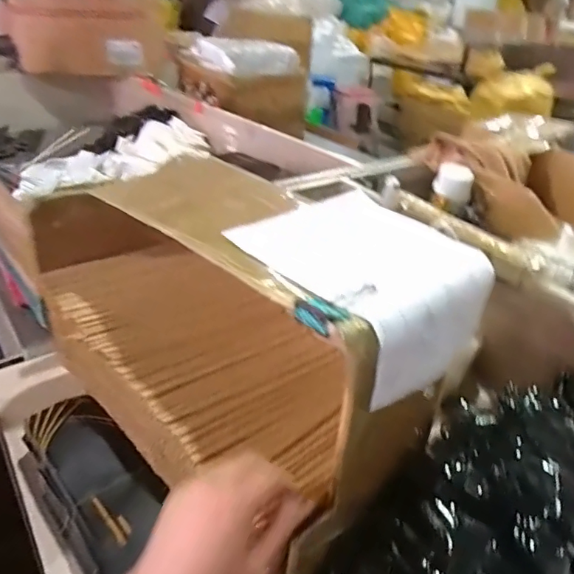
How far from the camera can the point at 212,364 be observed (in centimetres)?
63.5

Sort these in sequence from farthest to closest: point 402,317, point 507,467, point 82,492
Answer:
1. point 82,492
2. point 507,467
3. point 402,317

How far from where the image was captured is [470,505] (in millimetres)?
500

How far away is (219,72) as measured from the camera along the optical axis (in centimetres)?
154.6

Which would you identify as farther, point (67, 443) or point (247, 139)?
point (247, 139)

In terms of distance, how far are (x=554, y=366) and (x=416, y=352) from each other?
0.339 meters

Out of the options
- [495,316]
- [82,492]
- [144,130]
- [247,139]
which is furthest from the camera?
[144,130]

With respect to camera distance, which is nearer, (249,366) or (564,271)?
(249,366)

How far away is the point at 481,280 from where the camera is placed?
50.6 cm

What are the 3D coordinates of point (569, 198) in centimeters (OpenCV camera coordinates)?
(66.8, -20.8, 114.3)

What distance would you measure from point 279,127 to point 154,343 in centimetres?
135.7

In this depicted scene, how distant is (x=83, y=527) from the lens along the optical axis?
578mm

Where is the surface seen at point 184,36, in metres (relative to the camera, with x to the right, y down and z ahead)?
(-0.501, -1.232, 2.508)

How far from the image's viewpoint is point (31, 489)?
65.1 centimetres

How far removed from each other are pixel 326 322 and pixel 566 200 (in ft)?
3.317

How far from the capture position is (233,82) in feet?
5.202

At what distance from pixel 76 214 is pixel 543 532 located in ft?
2.223

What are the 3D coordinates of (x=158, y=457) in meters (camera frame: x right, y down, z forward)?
(-0.144, 0.192, 0.601)

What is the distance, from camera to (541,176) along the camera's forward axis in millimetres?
1170

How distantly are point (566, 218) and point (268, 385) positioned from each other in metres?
0.914

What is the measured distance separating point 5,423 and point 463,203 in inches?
34.27

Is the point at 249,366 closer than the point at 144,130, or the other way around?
the point at 249,366

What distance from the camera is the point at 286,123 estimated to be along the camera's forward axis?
1807mm
